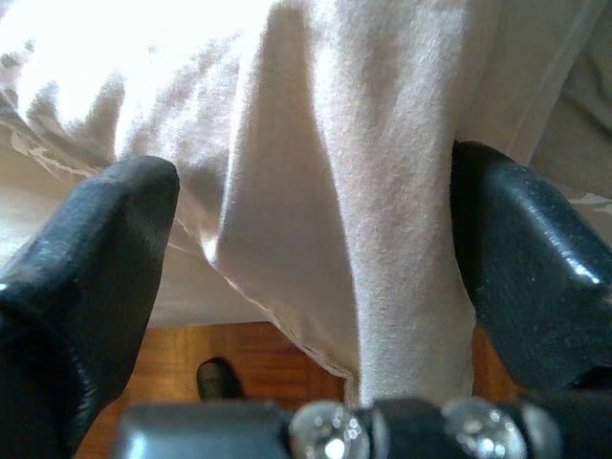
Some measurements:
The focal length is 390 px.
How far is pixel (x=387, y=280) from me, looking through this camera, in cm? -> Approximately 7.6cm.
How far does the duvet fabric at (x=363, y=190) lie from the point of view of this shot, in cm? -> Approximately 7.1cm.
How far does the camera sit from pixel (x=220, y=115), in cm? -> Approximately 8.7cm.
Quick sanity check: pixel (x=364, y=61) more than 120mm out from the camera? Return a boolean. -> False
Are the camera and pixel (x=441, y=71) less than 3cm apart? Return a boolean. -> False
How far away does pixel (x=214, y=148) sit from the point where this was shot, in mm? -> Approximately 93mm.
